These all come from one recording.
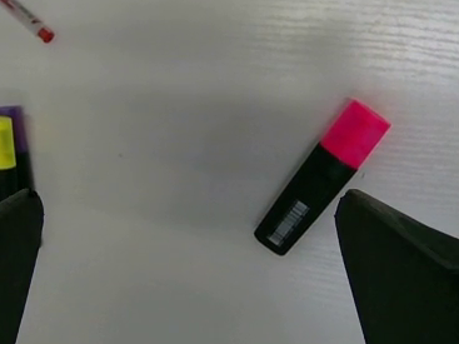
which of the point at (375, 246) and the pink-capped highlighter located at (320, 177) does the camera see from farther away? The pink-capped highlighter located at (320, 177).
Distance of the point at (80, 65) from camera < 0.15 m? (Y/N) N.
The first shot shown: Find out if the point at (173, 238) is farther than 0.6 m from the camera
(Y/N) N.
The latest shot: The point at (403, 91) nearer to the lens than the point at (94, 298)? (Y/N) Y.
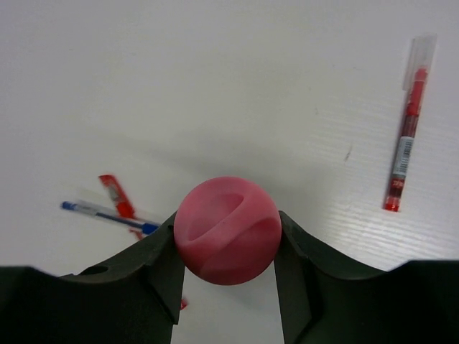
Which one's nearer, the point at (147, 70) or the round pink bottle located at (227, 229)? The round pink bottle located at (227, 229).
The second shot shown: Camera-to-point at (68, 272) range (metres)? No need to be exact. 0.29 m.
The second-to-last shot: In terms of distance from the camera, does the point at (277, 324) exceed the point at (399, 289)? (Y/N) Y.
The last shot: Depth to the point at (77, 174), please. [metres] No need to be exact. 0.29 m.
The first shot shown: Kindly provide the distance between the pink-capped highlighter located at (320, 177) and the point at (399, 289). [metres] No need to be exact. 0.18 m.
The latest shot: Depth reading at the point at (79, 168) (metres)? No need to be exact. 0.30 m.
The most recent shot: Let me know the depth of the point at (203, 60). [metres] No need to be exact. 0.27 m.
